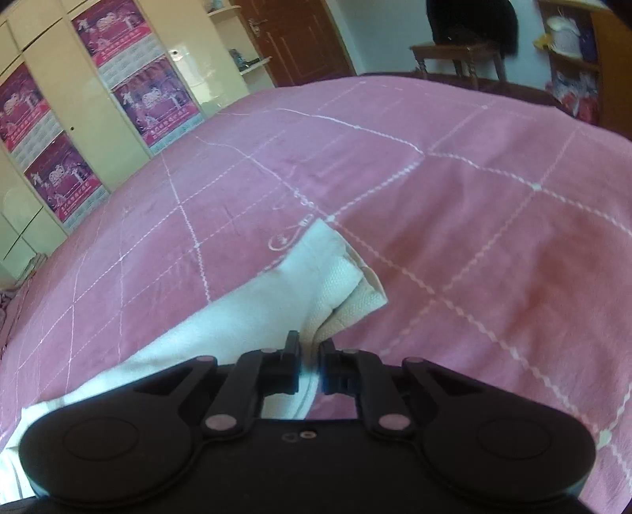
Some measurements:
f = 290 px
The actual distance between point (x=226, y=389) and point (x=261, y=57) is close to 257 centimeters.
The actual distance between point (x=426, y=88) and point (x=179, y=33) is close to 168 centimeters.
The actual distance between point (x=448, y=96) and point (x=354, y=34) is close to 261 centimeters.
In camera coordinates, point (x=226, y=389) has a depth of 7 centimeters.
